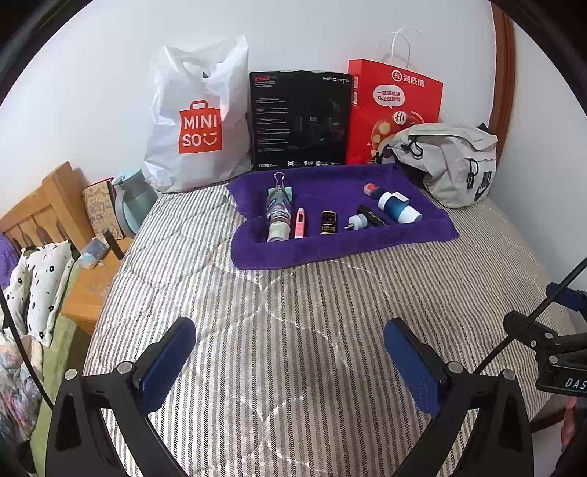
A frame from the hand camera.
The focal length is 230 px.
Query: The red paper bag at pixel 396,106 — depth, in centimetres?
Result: 36.4 cm
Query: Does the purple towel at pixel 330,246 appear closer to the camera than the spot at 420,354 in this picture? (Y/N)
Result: N
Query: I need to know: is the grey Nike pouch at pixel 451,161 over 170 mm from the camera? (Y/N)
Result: Y
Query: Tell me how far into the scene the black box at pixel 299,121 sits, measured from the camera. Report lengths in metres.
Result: 0.412 m
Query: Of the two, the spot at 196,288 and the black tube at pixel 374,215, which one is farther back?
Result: the black tube at pixel 374,215
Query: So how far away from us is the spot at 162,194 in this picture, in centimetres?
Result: 44.9 cm
